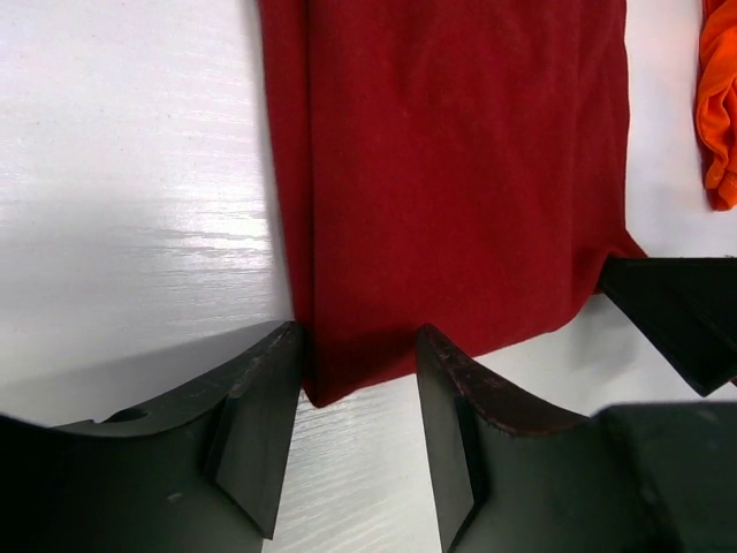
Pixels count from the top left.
- Camera-to-point (501, 206) range? Round it. Spell it out.
- eighteen centimetres
- Of the two, point (405, 316) and point (90, 362), which one is farther back?
- point (405, 316)
- I need to know which of point (678, 304) and point (445, 221) is farther from the camera.
- point (678, 304)
- the depth at point (656, 186)? Round it. Spell it out.
- thirty-two centimetres
